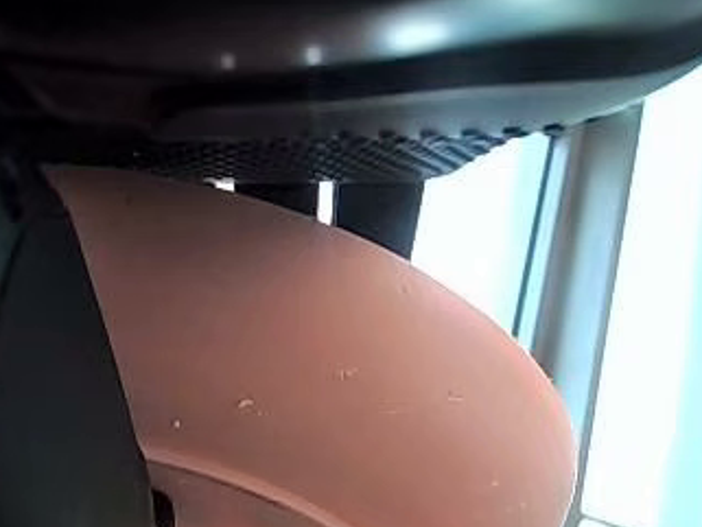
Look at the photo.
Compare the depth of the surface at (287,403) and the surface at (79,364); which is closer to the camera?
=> The surface at (79,364)
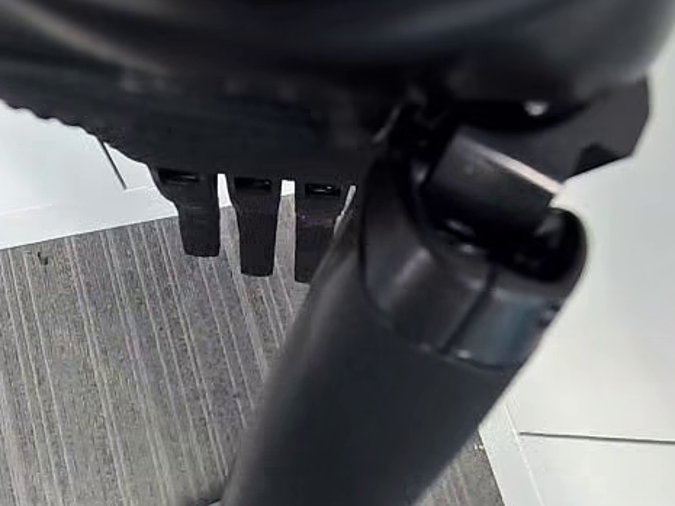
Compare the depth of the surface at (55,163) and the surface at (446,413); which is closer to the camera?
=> The surface at (446,413)
